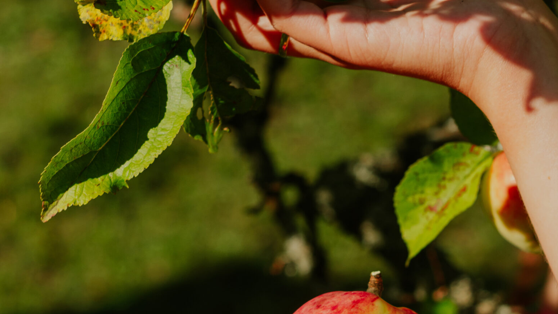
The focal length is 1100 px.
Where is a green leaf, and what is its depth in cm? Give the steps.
Pixel: (125, 125)
Edge pixels: (47, 219), (189, 38)
Size in pixels = sqrt((189 - 47)^2 + (219 - 38)^2) = 230 px
Actual size: about 9.6 cm
Depth = focal length * actual size / size in pixels = 1100 * 9.6 / 230 = 45.9 cm
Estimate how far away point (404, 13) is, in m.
0.532
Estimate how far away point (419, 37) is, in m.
0.536
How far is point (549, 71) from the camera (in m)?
0.545
